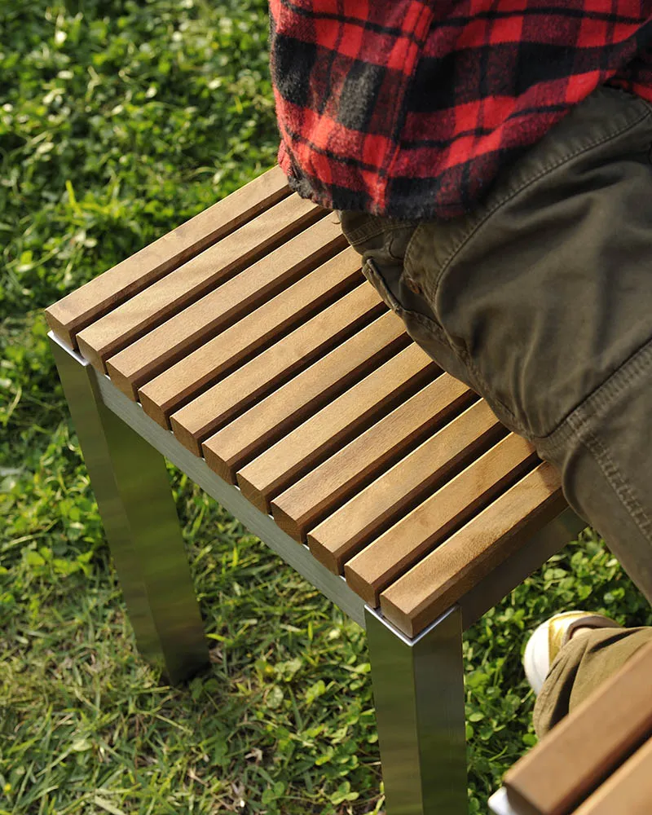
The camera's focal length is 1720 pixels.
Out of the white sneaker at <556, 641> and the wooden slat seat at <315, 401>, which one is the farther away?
white sneaker

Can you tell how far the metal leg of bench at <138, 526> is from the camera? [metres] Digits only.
1.540

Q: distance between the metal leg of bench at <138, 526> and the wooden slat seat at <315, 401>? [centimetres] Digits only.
28.1

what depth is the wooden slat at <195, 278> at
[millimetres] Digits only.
1427

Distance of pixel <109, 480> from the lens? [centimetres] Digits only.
151.0

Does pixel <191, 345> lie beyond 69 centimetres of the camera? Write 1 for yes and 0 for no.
1

